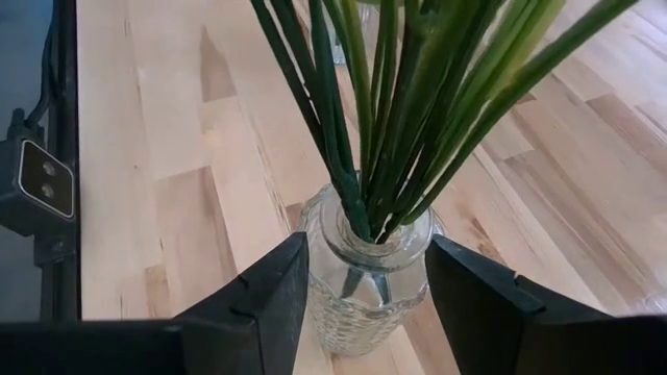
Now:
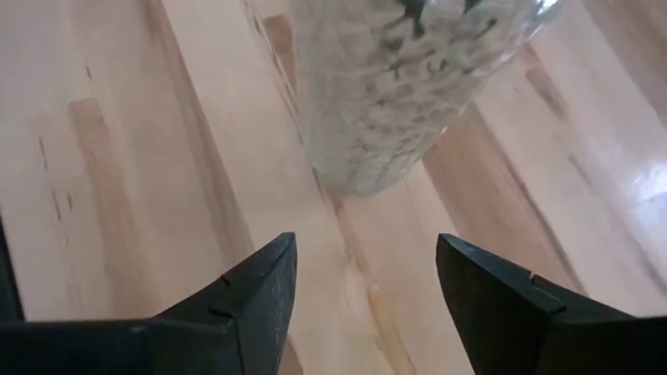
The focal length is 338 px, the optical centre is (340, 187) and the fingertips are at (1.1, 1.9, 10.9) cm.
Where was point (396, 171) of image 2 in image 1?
[377, 340]
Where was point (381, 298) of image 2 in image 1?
out of view
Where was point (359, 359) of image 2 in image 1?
out of view
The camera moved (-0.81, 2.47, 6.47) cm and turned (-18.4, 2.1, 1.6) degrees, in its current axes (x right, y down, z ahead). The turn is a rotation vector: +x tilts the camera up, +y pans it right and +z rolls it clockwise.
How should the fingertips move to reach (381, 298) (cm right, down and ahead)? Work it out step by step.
In image 1: out of view, so can't triangulate
Estimated depth ≈ 14.8 cm
Right of the camera = (x - centre x) · depth / focal length = (381 - 340) · 14.8 / 338 = 1.8 cm
Down from the camera = (y - centre y) · depth / focal length = (298 - 187) · 14.8 / 338 = 4.9 cm
Offset = (right, down, depth) - fingertips = (1.8, 4.9, 14.8) - (1.1, 1.9, 10.9) = (0.7, 3.0, 3.9) cm
Between the fingers? no
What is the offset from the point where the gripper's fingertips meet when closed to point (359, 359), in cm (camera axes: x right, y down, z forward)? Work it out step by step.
In image 1: out of view, so can't triangulate
Estimated depth ≈ 14.2 cm
Right of the camera = (x - centre x) · depth / focal length = (359 - 340) · 14.2 / 338 = 0.8 cm
Down from the camera = (y - centre y) · depth / focal length = (359 - 187) · 14.2 / 338 = 7.2 cm
Offset = (right, down, depth) - fingertips = (0.8, 7.2, 14.2) - (1.1, 1.9, 10.9) = (-0.3, 5.3, 3.3) cm
Between the fingers? no
